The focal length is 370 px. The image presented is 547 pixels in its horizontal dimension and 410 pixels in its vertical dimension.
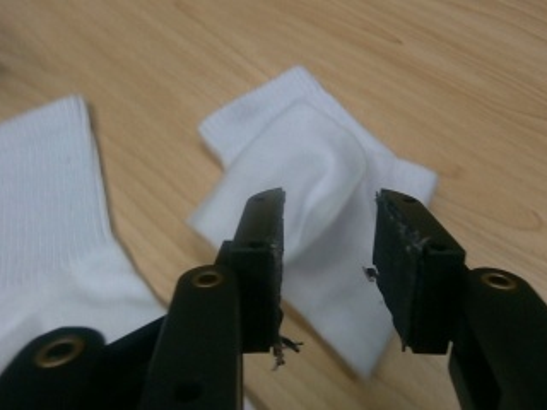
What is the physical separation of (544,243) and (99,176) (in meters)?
0.22

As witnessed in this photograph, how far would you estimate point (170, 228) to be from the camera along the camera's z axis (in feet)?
0.59

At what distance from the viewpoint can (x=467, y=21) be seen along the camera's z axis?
8.96 inches

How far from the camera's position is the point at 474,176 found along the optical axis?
0.18 meters

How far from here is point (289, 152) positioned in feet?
0.56

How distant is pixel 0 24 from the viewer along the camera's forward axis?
26.0 cm

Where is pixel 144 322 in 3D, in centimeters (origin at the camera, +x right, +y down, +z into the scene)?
(-5.3, 4.8, 15.6)

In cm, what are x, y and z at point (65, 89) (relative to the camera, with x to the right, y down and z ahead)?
(-12.4, -6.9, 22.8)

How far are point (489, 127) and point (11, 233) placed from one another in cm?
24.6

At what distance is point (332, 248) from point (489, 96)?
0.427 ft

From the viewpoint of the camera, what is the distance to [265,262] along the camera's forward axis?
0.245 feet

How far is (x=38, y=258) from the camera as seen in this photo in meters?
0.17

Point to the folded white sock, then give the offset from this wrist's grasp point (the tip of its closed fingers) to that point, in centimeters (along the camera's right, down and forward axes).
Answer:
(317, 222), offset (0.3, 0.1, 4.2)

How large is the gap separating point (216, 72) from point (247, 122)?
4.9 cm

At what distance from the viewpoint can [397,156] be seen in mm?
186

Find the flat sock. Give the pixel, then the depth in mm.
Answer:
(26,222), 185 mm

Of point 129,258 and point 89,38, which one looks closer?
point 129,258

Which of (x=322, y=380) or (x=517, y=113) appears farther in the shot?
(x=517, y=113)

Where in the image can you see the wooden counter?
[530,103]

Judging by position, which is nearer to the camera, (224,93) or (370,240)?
(370,240)
